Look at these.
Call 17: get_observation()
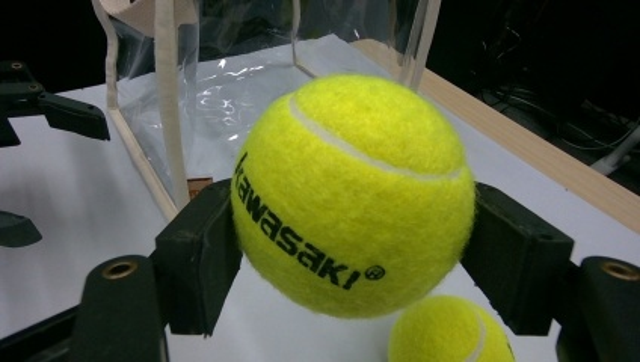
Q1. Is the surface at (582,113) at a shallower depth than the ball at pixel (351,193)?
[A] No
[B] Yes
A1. [A]

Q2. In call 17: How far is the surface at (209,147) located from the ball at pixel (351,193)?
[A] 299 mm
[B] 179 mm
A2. [A]

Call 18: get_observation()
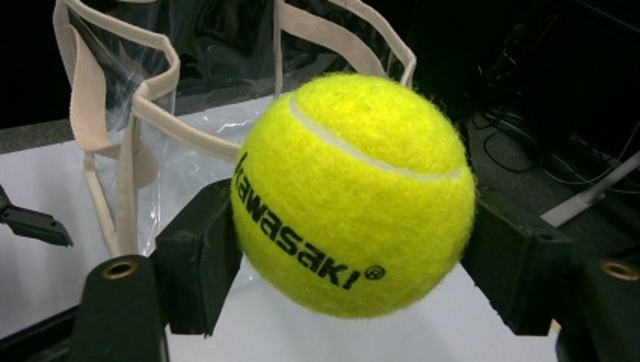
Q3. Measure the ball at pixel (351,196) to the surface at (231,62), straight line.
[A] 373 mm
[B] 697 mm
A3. [A]

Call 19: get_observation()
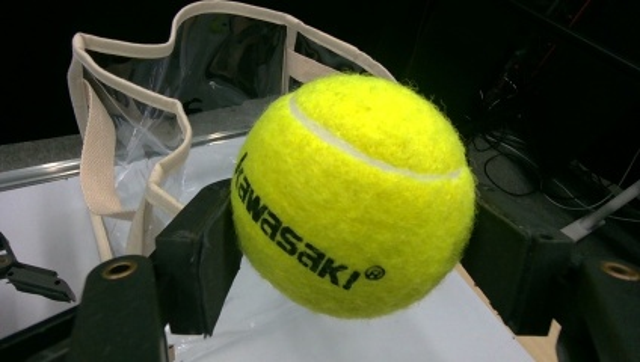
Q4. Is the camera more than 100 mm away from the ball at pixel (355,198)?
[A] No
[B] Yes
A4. [A]

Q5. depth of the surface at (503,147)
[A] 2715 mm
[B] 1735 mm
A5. [B]

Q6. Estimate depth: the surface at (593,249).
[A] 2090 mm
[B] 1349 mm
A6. [B]

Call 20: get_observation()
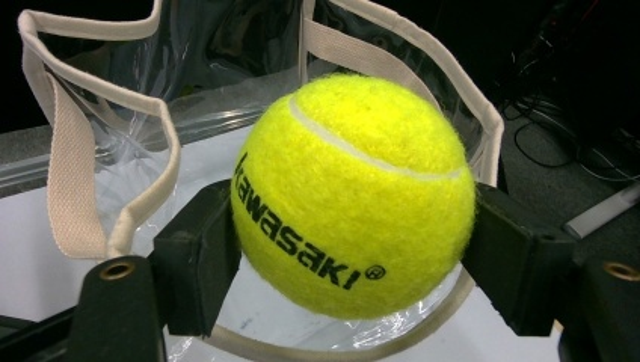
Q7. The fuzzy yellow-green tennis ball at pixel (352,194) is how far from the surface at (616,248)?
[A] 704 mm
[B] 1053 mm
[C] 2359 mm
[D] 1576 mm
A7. [D]

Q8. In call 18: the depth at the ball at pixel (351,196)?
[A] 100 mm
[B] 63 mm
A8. [B]

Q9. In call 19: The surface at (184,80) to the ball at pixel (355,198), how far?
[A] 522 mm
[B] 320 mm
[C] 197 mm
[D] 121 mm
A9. [B]

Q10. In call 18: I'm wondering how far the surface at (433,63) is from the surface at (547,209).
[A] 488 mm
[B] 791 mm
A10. [B]

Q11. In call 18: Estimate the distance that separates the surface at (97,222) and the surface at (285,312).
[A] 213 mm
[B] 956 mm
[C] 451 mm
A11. [A]

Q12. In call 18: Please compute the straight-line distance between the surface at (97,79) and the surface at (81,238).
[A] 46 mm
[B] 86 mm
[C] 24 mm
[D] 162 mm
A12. [D]

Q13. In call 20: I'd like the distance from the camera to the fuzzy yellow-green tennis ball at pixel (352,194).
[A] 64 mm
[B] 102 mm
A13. [A]

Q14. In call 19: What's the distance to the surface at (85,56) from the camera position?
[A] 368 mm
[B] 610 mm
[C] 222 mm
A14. [C]

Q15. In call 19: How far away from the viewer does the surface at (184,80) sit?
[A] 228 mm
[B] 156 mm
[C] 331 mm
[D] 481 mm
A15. [C]

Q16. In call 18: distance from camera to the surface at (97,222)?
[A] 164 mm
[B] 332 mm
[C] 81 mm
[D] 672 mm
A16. [B]

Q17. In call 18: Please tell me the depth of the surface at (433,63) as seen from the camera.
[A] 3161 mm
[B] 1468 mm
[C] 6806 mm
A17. [B]

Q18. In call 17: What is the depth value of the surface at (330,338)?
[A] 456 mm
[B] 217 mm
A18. [B]

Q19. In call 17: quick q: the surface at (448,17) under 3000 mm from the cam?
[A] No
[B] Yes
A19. [B]

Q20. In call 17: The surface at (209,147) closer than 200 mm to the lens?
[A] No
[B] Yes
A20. [A]

